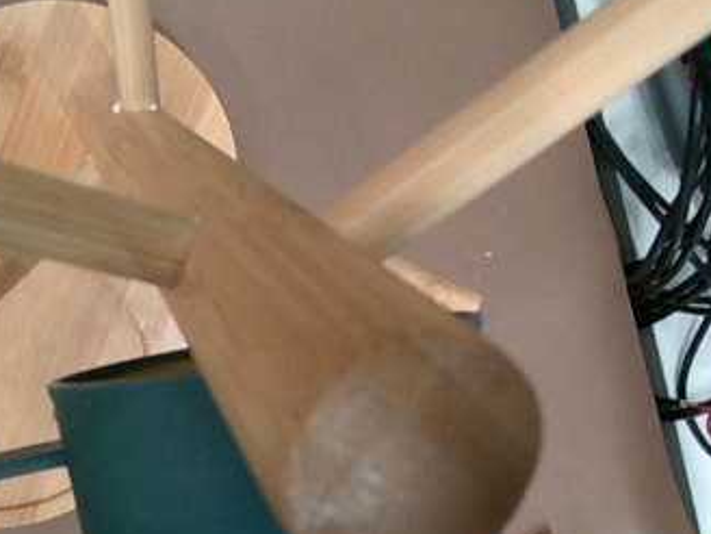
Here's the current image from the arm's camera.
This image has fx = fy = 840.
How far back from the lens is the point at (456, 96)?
38.5 cm
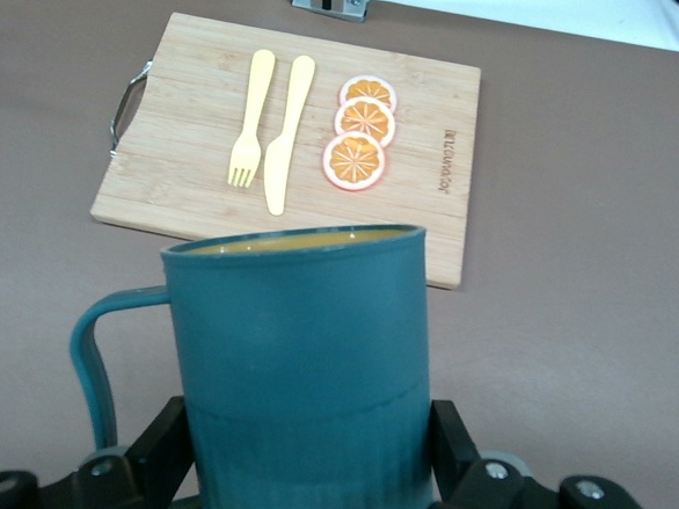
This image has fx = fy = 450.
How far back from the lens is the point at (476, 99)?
45.3 cm
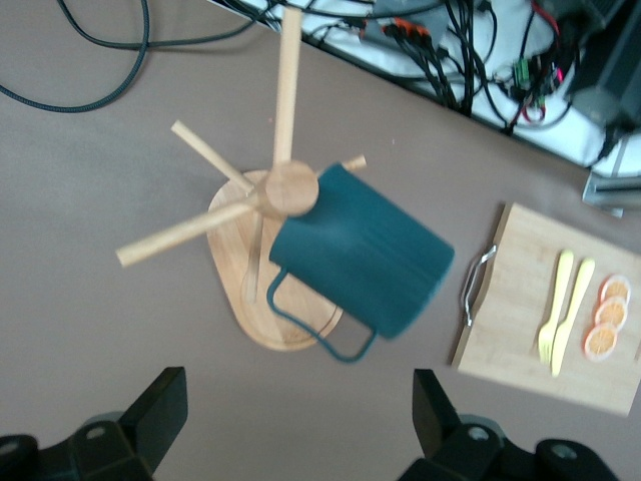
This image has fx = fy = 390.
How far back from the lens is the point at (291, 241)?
23.3 cm
